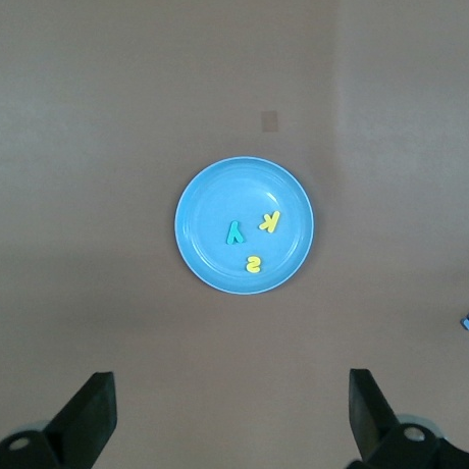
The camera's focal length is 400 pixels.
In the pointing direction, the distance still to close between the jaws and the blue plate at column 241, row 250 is 16.7 inches.
